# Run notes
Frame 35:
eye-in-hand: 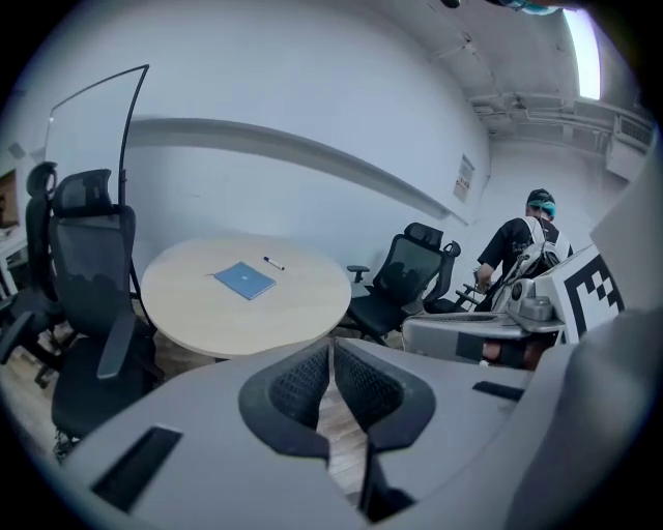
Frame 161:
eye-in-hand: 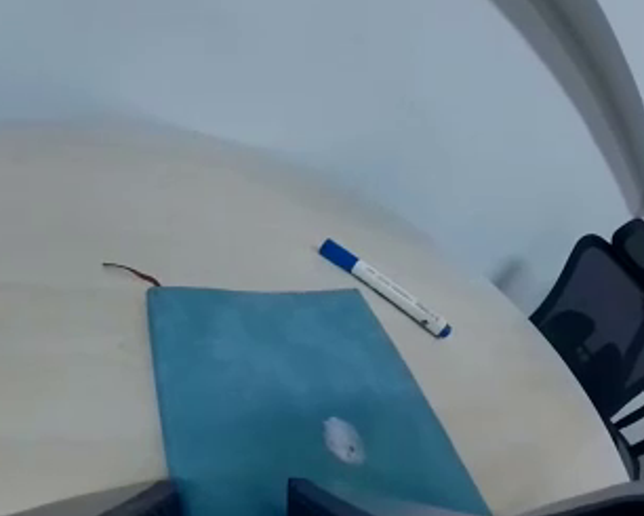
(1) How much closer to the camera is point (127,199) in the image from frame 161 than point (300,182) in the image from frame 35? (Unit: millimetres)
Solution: 847 mm
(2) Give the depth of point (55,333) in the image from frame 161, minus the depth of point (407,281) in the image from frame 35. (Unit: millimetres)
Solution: -1175 mm
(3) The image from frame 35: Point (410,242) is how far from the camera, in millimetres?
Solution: approximately 1350 mm
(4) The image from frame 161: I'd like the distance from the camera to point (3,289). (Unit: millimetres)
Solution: approximately 121 mm
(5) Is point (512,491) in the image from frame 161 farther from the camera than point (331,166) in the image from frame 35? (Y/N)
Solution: N
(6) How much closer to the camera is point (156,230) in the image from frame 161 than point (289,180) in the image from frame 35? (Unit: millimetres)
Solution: 835 mm
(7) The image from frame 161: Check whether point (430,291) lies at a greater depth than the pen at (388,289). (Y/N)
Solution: Y
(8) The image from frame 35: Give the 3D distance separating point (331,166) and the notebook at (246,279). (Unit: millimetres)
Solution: approximately 1061 mm
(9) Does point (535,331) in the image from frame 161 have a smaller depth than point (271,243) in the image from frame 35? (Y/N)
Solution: Y
